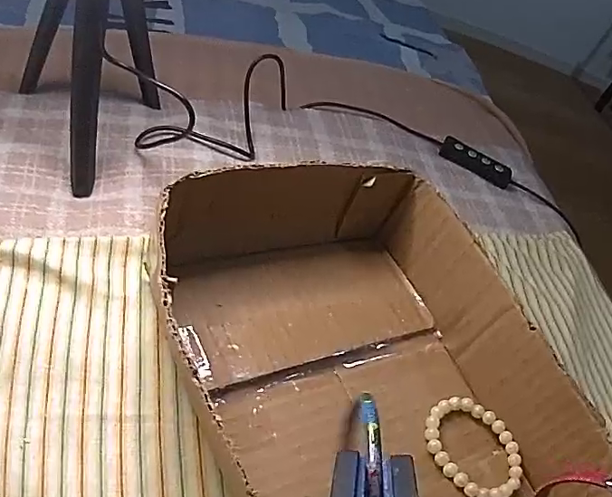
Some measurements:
Which is nearer to us in this shot, point <425, 397> or point <294, 102>?
A: point <294, 102> B: point <425, 397>

B

the depth at point <10, 208>?
A: 124.7 cm B: 61.9 cm C: 30.7 cm

C

Give the depth of point <352, 344> relative to the camera.
A: 64.4 cm B: 30.7 cm

B

how much further is point <303, 217> than point <522, 329> from the cam
A: 1.2 cm B: 9.7 cm C: 2.4 cm D: 4.8 cm

D

Depth of point <241, 235> from the viewer?
A: 31.7 cm B: 21.6 cm C: 46.6 cm D: 68.4 cm

A

what is distance between point <294, 102> and point <10, 208>
A: 16.7 cm B: 25.8 cm

B

